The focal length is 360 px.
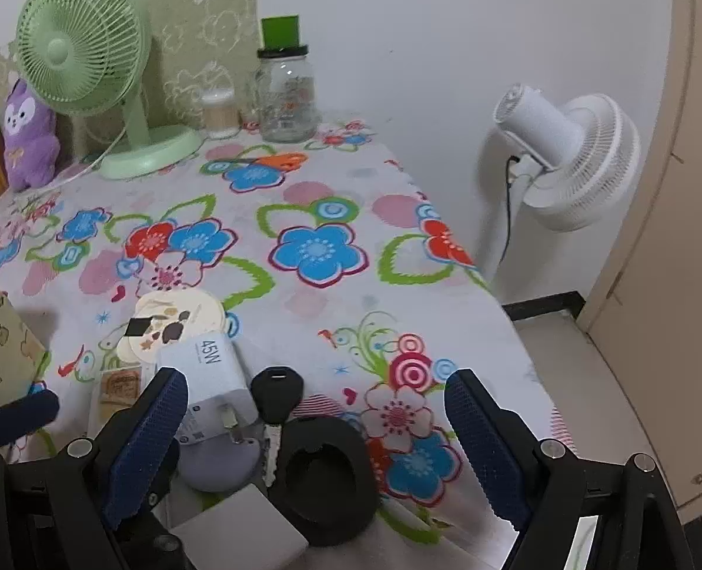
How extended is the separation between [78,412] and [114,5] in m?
0.404

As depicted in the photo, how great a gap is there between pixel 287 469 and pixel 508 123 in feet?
1.941

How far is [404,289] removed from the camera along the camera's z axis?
0.868 feet

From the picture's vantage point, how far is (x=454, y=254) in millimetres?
299

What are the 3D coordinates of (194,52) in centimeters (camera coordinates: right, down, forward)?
(-25.0, -38.7, 46.8)

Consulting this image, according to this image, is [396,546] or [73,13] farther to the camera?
[73,13]

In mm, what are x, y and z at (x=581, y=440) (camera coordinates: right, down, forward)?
(704, 466, 856)

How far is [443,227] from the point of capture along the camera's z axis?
328mm

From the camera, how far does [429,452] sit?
17.4 cm

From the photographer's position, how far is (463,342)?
0.229 metres

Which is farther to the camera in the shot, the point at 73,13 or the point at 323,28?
the point at 323,28

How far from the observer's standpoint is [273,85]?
0.426 meters

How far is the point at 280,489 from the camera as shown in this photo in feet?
0.484

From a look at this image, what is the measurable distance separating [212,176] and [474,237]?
0.666 metres

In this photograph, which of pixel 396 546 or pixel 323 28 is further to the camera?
pixel 323 28

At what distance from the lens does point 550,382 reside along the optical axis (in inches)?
39.86

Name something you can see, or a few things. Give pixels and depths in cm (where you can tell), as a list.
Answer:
- black ring-shaped holder (324,484)
- flowered tablecloth (318,249): 29.8 cm
- flat white block (239,537): 11.6 cm
- black key (277,393): 19.4 cm

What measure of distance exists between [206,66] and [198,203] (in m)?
0.317
